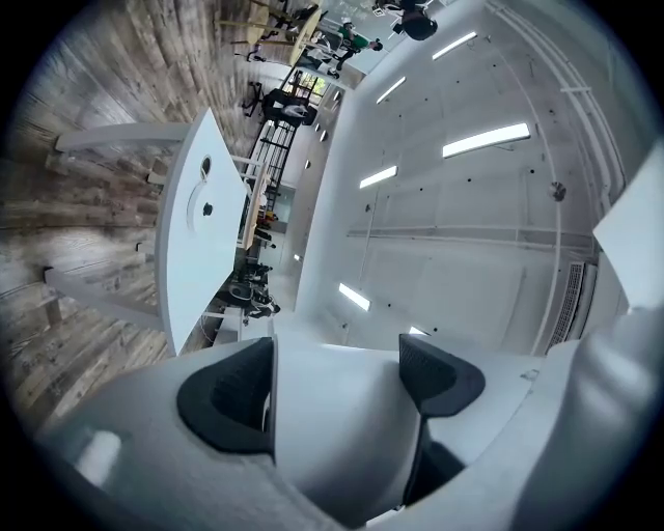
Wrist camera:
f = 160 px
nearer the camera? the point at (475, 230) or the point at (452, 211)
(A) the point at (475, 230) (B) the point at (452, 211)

(A)

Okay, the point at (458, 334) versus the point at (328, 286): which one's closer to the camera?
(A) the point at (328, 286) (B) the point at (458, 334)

(B)

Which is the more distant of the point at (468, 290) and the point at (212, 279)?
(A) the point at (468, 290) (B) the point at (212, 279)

(A)

